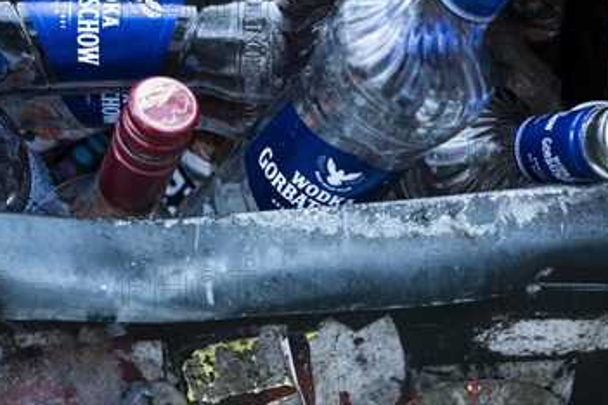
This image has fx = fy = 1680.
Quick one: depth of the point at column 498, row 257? Depth: 74.9 cm.
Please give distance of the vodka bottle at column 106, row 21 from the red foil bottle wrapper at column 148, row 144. Just about 9.2 cm.
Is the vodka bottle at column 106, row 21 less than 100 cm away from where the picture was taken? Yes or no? Yes.
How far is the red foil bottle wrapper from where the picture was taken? I'd estimate 73.3 cm.
